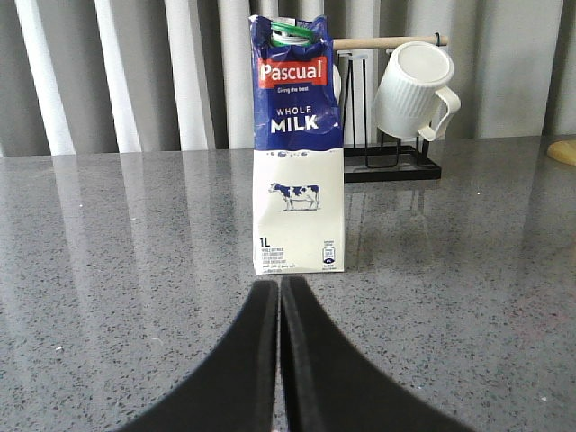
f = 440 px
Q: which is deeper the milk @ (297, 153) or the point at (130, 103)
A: The point at (130, 103), it's more distant.
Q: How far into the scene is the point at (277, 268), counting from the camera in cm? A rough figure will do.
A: 36 centimetres.
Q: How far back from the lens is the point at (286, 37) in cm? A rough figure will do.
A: The camera is 31 centimetres from the point at (286, 37).
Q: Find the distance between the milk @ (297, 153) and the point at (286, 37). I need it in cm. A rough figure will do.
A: 8 centimetres or so.
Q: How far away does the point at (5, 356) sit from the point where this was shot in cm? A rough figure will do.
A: Roughly 28 centimetres from the viewpoint.
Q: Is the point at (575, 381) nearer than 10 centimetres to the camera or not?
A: no
